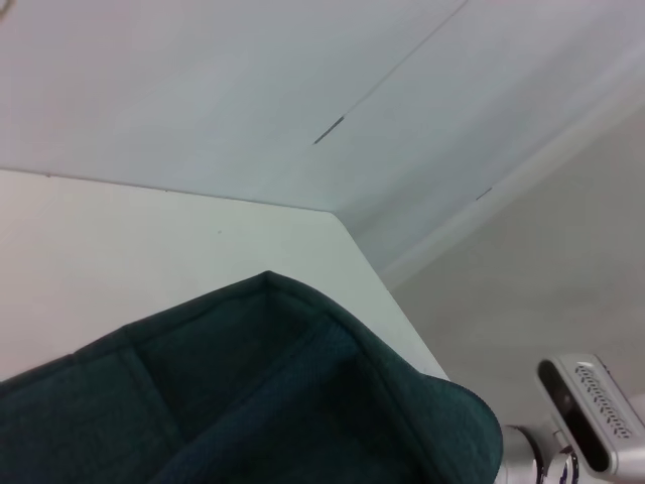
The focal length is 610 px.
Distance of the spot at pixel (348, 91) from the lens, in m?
approximately 0.604 m
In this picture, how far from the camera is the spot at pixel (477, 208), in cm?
approximately 133.3 cm
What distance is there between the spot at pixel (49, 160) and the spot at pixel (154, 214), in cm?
approximately 11.0 cm
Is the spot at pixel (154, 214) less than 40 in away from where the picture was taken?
yep
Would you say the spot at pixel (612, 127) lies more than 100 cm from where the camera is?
yep
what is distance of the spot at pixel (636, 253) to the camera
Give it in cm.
approximately 137.0 cm
